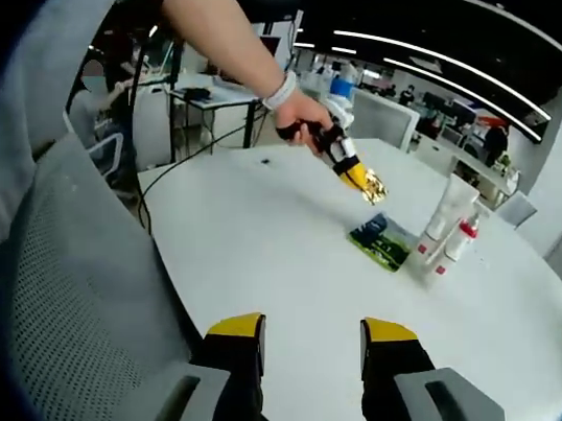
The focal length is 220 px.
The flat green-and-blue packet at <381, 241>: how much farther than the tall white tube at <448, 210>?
100 mm
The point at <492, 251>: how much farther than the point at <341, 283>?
129 mm
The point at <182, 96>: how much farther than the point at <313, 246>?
268 mm
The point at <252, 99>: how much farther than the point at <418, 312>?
418 mm
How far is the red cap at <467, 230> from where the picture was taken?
262 mm
